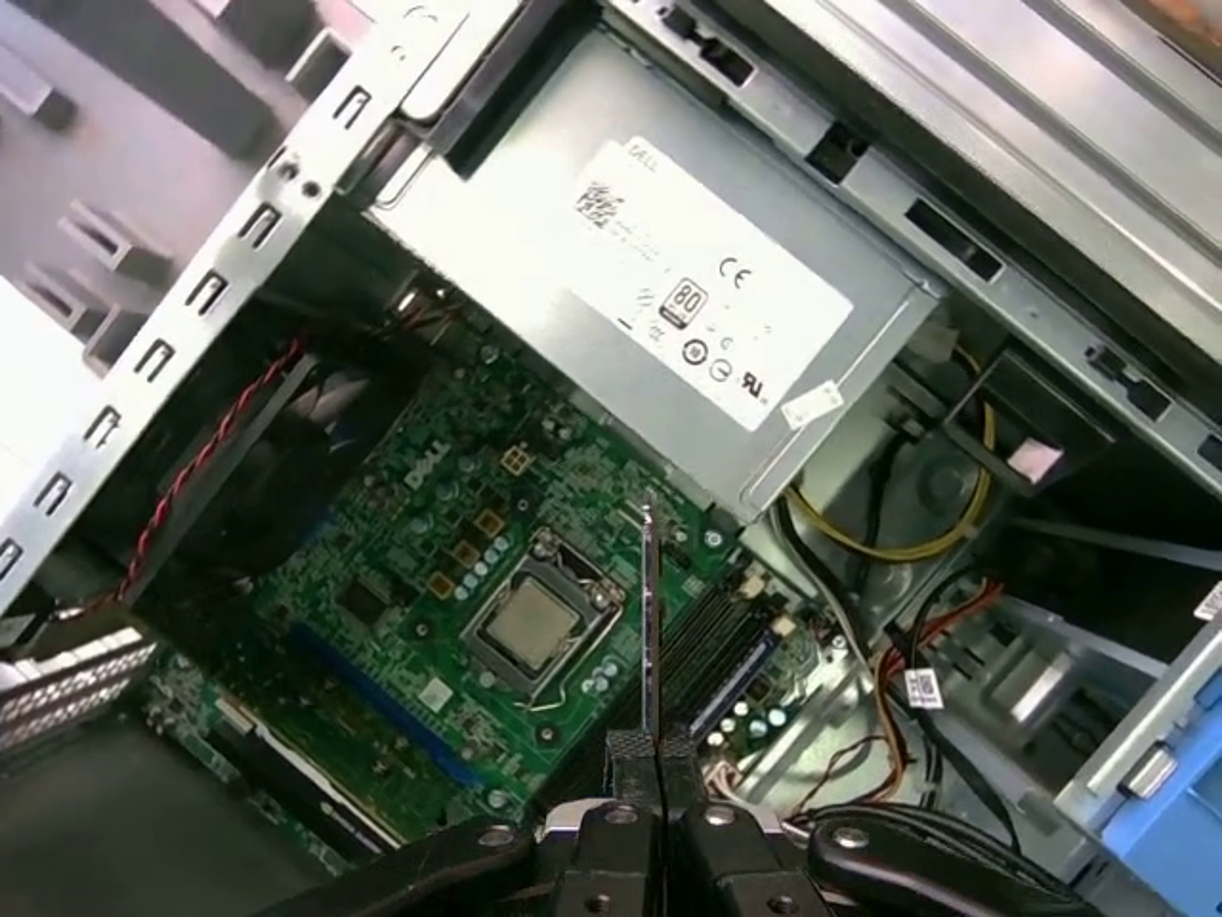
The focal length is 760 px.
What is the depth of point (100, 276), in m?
0.35
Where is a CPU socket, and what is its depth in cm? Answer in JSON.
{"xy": [554, 606], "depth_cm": 34.0}
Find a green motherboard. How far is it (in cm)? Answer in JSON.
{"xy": [443, 639], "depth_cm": 34.9}
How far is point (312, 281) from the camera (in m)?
0.24
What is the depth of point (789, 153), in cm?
19.1
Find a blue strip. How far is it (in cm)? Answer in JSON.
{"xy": [308, 640], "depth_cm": 34.9}
